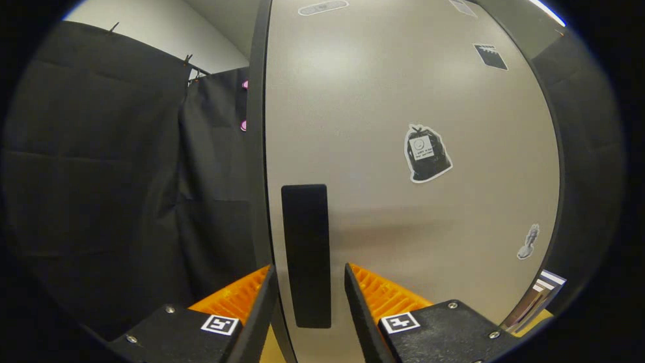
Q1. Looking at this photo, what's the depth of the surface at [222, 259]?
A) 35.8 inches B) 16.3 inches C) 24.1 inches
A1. A) 35.8 inches

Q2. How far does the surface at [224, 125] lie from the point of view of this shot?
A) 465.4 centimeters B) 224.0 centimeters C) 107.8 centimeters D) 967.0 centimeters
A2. C) 107.8 centimeters

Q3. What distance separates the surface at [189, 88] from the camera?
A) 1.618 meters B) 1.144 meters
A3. B) 1.144 meters

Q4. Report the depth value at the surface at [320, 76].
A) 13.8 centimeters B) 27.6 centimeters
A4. A) 13.8 centimeters

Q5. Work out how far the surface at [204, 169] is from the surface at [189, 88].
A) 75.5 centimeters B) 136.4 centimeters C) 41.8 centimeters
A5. A) 75.5 centimeters

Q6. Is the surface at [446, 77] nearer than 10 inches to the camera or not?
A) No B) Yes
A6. B) Yes

